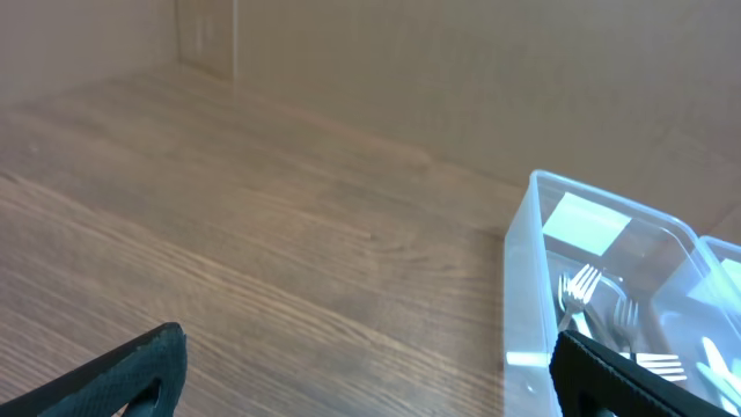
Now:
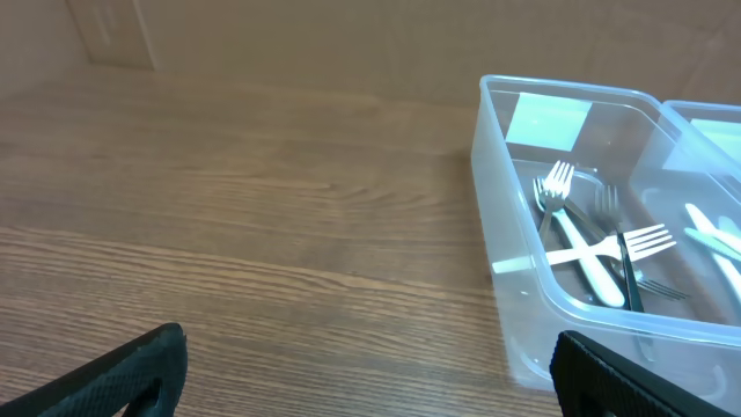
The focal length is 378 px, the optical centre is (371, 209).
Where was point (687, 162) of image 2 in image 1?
[709, 297]
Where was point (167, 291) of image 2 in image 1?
[212, 305]
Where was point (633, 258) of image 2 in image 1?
hidden
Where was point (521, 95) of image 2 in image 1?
[566, 195]
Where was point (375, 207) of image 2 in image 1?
[408, 268]
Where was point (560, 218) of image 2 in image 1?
[579, 322]
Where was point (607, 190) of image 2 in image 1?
[628, 303]
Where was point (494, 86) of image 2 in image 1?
[543, 181]
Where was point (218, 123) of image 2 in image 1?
[281, 148]
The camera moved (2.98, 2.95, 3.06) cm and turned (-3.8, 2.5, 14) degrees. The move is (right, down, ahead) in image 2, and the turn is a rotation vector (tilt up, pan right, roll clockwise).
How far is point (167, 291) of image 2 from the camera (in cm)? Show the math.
In image 1: (212, 305)
Lens distortion: small
With the camera's turn undone = (212, 305) rotated by (3.8, -2.5, -14) degrees = (221, 318)
Shift in x = 221 - 167 = 54 px
Pixels from centre = 221 - 371 = -150 px
Depth = (focal length * move right - pixels from centre * move ahead) / shift = (378 * 2.98 - (-150) * 3.06) / 54 = (1126.44 - (-459)) / 54 = 1585.44 / 54 = 29.4 cm
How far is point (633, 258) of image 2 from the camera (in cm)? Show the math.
In image 1: hidden, so can't triangulate
Depth by eye ≈ 33.6 cm
